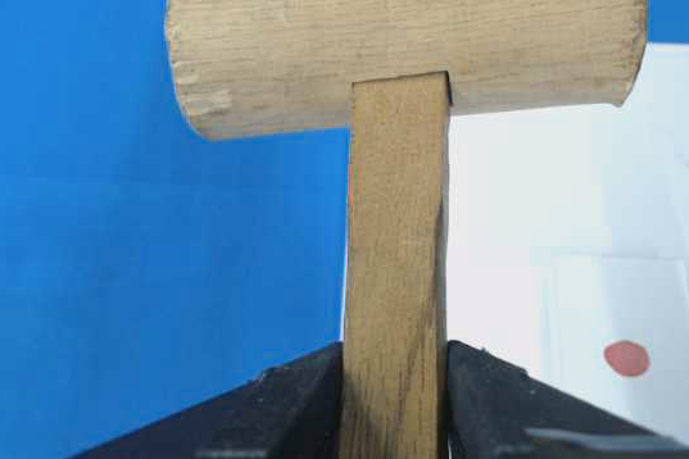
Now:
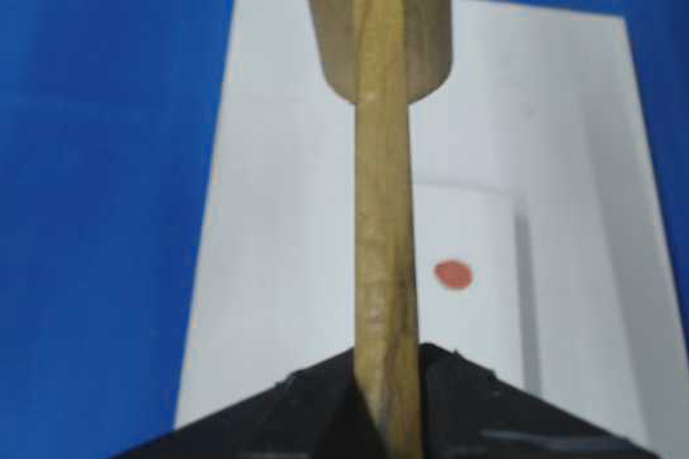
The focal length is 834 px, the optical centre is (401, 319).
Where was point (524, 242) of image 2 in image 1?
out of view
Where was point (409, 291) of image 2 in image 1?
moved
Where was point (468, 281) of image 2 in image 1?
[644, 367]
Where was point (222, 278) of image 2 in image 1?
hidden
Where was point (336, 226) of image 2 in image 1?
[485, 308]
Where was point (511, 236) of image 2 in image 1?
[687, 310]
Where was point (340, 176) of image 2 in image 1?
[484, 250]
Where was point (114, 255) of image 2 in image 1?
[247, 355]
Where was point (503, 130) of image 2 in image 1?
[661, 185]
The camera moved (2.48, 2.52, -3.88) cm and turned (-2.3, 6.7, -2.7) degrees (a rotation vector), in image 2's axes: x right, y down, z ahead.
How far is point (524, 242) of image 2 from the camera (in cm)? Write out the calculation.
In image 1: out of view, so can't triangulate
Depth ~ 39.8 cm
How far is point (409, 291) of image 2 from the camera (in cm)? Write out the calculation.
In image 1: it moved, so can't triangulate
Depth ~ 13.0 cm
